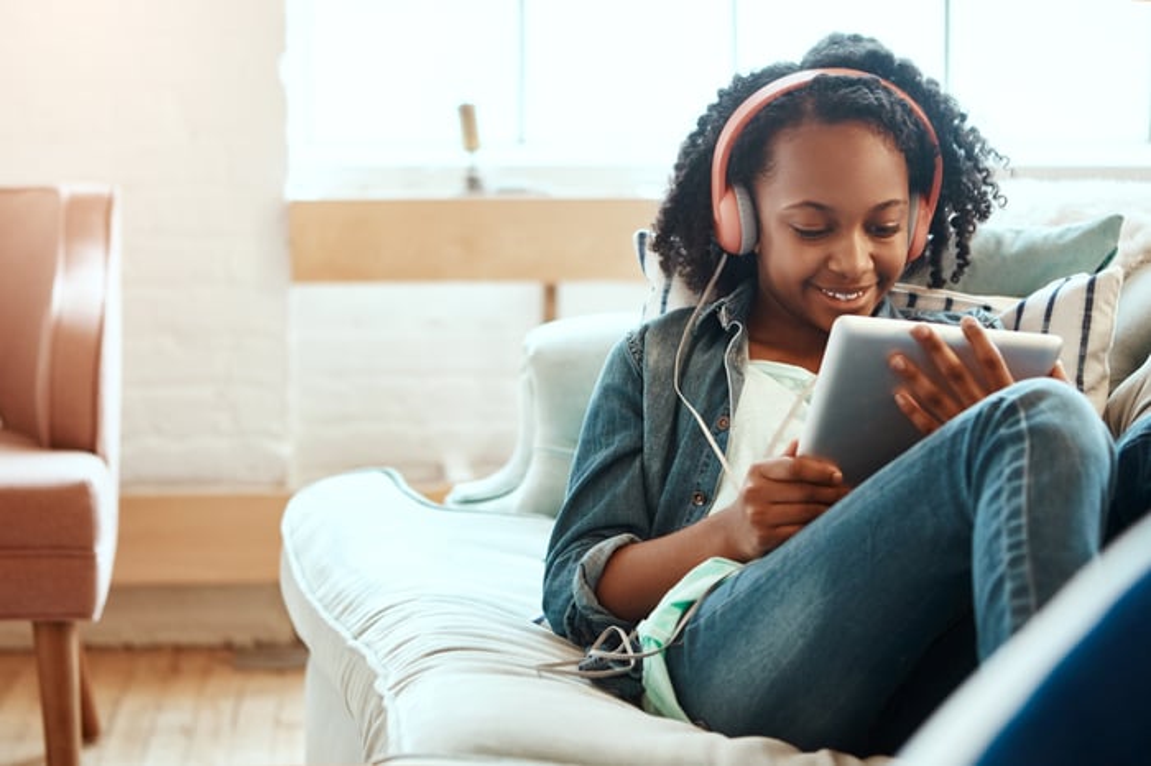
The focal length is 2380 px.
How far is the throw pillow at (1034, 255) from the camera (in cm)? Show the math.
Opposite edges: (947, 286), (1123, 218)
Physical span ≈ 17.8 cm
Apparent span = √((1123 - 947)² + (286 - 218)²) = 189 px
Depth = focal length × physical span / apparent span = 2380 × 17.8 / 189 = 224.1 cm
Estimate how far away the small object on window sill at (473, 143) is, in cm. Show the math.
Opposite edges: (467, 102), (475, 194)
Physical span ≈ 12.9 cm
Apparent span = √((475 - 467)² + (194 - 102)²) = 92 px
Depth = focal length × physical span / apparent span = 2380 × 12.9 / 92 = 333.7 cm
